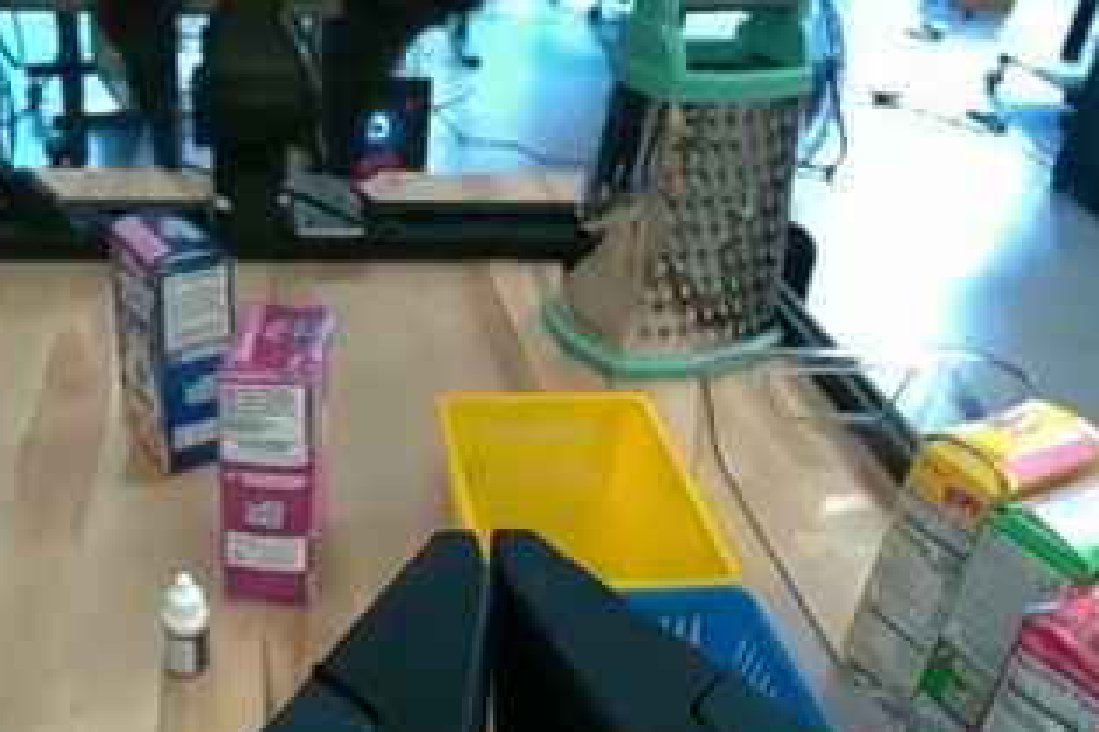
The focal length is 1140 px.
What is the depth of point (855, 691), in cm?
50.1
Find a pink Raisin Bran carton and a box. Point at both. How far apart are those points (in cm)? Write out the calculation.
Pink Raisin Bran carton: at (278, 351), depth ≈ 48.5 cm
Box: at (169, 267), depth ≈ 55.8 cm
Gap in the image plane ≈ 7.5 cm
Depth gap = 55.8 − 48.5 = 7.3 cm
Total distance = √(gap in the image plane² + depth gap²) = √(7.5² + 7.3²) = 10.5 cm
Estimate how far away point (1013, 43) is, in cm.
430.6
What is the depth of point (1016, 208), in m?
3.323
